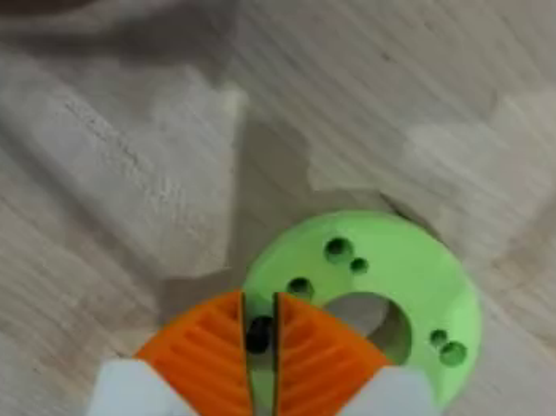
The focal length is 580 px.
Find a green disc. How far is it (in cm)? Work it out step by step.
Position in the image: (353, 251)
Opposite edges: (271, 245), (478, 338)
Size in the image = sqrt((478 - 271)**2 + (338 - 245)**2) = 227 px
Real size ~ 8.1 cm
Depth = focal length * real size / size in the image = 580 * 8.1 / 227 = 20.7 cm
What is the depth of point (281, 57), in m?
0.19
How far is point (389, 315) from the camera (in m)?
0.22
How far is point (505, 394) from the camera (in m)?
0.24
